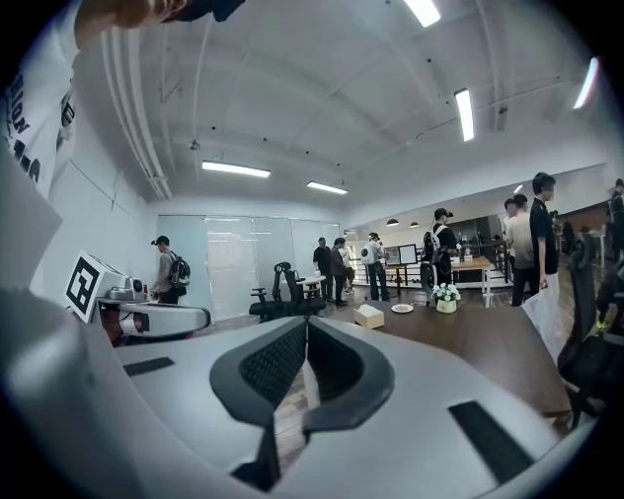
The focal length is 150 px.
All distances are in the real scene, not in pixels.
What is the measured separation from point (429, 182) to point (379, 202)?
1.522m

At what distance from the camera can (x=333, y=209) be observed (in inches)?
202.34

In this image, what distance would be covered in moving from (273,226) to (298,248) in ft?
3.041

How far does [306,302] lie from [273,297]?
59.0 cm

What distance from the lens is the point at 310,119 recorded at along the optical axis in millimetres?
2249

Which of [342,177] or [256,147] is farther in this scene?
[342,177]

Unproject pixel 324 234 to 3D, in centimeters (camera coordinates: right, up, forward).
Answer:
(40.0, 49.7, 481.0)

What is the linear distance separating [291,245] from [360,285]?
9.401 feet

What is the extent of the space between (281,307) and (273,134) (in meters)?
3.305

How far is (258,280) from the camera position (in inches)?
137.62

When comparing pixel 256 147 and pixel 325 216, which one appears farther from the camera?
pixel 325 216

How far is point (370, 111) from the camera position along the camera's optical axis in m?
2.071

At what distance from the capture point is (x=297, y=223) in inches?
168.43

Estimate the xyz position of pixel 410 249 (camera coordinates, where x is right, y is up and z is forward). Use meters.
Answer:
(2.161, -0.018, 2.952)

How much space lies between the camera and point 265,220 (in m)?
3.724

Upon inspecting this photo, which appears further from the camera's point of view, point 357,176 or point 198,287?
point 357,176

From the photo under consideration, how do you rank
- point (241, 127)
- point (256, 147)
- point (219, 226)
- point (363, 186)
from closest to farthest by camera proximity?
point (241, 127), point (256, 147), point (219, 226), point (363, 186)

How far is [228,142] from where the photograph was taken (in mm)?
2282

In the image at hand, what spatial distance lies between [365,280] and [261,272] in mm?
3504

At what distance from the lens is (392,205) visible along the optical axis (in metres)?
3.921

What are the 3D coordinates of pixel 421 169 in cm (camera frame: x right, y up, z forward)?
(281.9, 206.0, 306.7)

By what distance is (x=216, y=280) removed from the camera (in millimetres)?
2943

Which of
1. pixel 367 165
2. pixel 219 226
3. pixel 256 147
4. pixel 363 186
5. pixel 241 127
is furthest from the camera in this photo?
pixel 363 186
